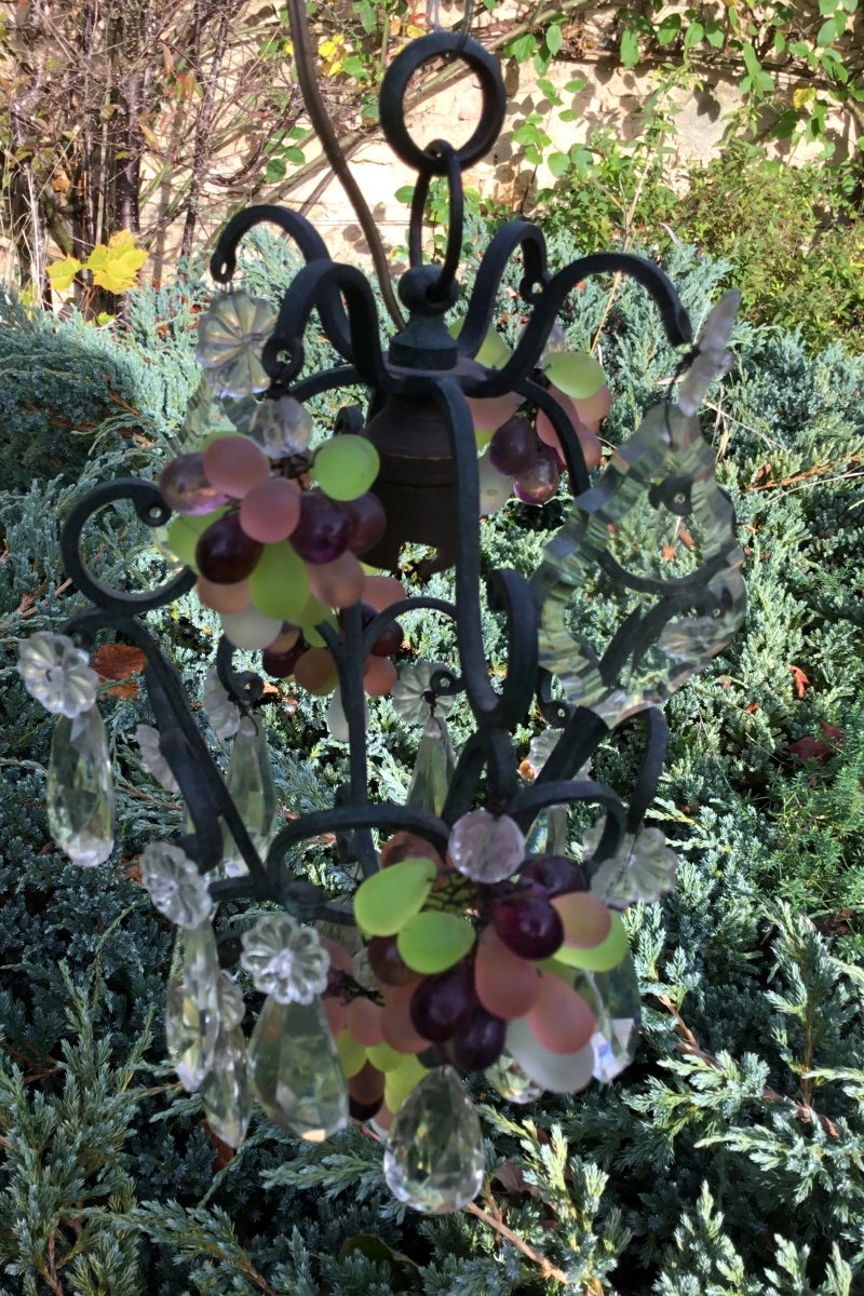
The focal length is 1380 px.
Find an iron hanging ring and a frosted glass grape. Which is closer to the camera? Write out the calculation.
Iron hanging ring: pixel (450, 218), depth ≈ 51.6 cm
Frosted glass grape: pixel (548, 1062), depth ≈ 44.7 cm
Comparison: 44.7 < 51.6
Answer: frosted glass grape
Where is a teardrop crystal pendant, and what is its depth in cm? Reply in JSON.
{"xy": [193, 1004], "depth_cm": 49.4}
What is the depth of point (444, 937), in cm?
44.3
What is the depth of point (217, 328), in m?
0.48
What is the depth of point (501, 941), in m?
0.44
